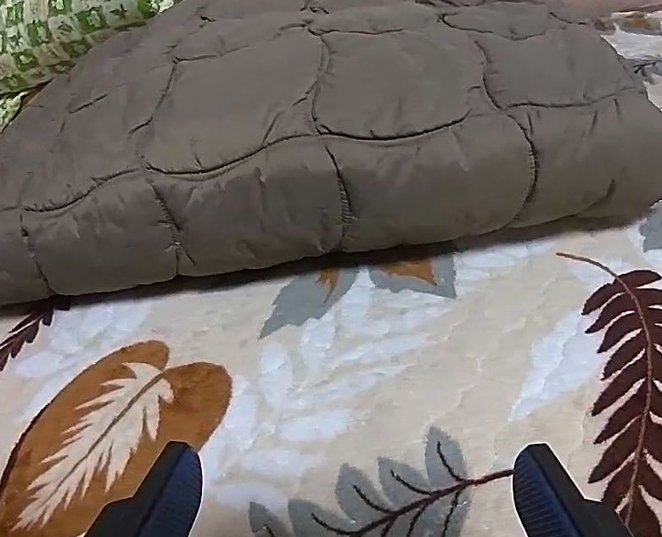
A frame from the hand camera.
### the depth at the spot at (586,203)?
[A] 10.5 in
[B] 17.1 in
[A]

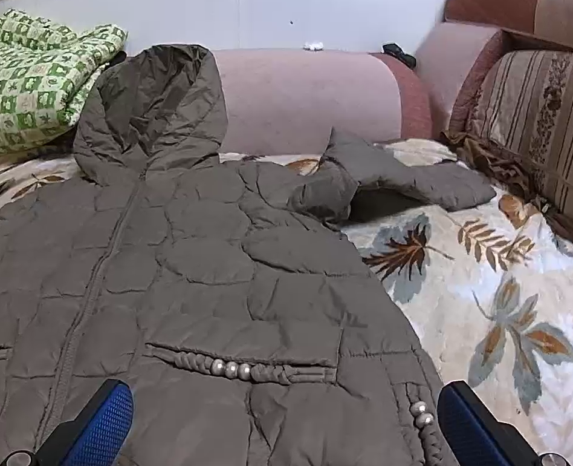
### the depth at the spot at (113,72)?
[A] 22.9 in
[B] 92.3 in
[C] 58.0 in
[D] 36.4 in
[A]

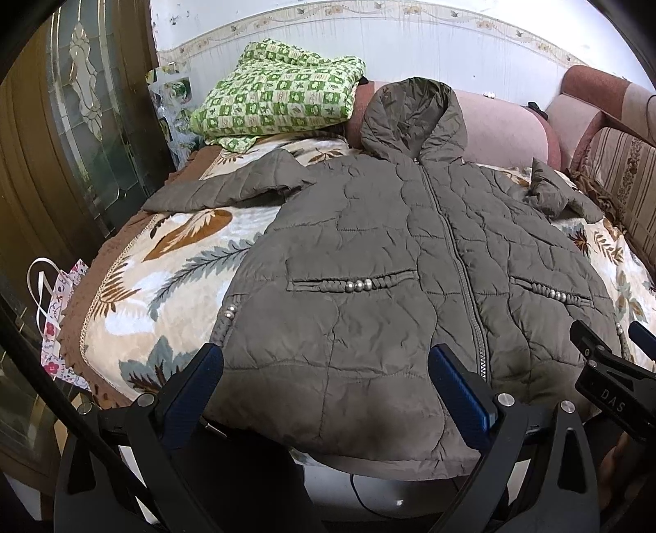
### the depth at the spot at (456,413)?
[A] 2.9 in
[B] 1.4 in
[A]

